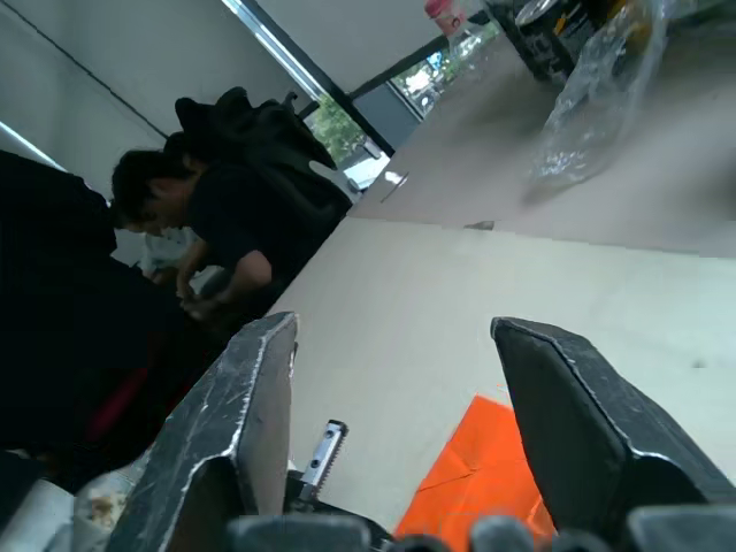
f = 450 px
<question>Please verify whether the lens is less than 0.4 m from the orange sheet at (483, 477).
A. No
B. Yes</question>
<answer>B</answer>
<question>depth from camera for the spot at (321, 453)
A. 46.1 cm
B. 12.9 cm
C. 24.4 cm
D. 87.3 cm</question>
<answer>C</answer>
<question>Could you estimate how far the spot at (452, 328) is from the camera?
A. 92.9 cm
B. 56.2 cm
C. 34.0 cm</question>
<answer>C</answer>
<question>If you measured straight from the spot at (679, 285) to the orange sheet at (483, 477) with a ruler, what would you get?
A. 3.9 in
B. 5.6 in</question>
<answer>B</answer>
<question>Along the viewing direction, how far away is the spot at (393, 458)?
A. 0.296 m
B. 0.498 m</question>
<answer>A</answer>
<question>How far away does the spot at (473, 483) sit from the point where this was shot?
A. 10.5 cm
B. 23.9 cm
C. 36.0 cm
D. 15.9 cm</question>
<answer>B</answer>
